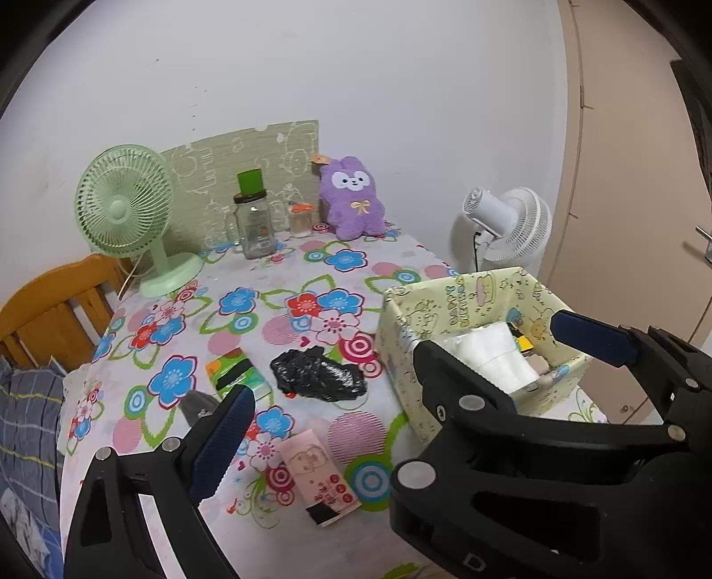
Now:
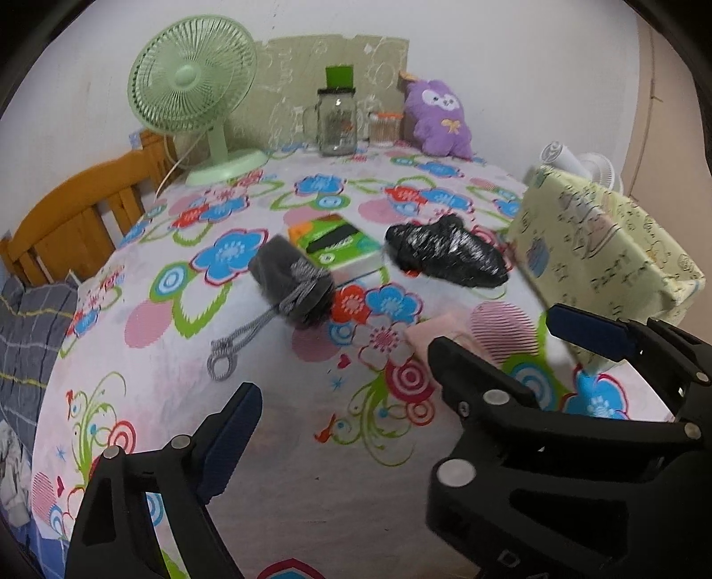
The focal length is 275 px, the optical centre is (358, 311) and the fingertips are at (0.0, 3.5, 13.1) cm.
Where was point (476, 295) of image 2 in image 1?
[338, 408]
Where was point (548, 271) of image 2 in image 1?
[403, 377]
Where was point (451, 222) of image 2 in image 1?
[314, 355]
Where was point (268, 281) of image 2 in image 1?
[189, 419]
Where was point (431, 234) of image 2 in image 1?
[298, 367]
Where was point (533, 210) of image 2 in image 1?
[384, 330]
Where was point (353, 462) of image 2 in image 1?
[246, 525]
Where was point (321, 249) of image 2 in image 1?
[224, 386]
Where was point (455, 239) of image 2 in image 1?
[317, 368]
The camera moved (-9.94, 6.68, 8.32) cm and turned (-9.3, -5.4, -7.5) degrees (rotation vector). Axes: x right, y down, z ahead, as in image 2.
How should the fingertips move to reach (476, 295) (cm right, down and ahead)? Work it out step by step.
In image 1: (338, 408)
Lens distortion: too large to triangulate
Estimated depth ≈ 20.6 cm
Right of the camera ≈ 9.4 cm
Down from the camera ≈ -1.3 cm
Offset = (right, down, depth) - fingertips = (9.4, -1.3, 20.6) - (0.0, 3.5, 13.1) = (9.4, -4.8, 7.5) cm
Would the fingertips close on that exact spot? no
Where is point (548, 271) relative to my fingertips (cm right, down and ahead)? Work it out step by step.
In image 1: (403, 377)
Lens distortion: too large to triangulate
Estimated depth ≈ 18.6 cm
Right of the camera ≈ 15.7 cm
Down from the camera ≈ -3.3 cm
Offset = (right, down, depth) - fingertips = (15.7, -3.3, 18.6) - (0.0, 3.5, 13.1) = (15.7, -6.8, 5.5) cm
Would the fingertips close on that exact spot? no
